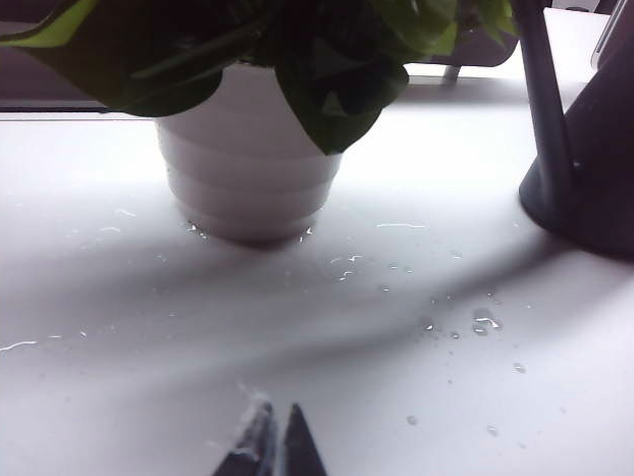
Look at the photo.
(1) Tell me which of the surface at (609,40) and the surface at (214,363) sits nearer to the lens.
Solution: The surface at (214,363)
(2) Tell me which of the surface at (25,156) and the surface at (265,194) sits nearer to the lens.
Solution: The surface at (265,194)
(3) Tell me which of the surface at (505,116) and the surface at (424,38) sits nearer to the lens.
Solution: The surface at (424,38)
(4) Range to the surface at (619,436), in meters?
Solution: 0.250m
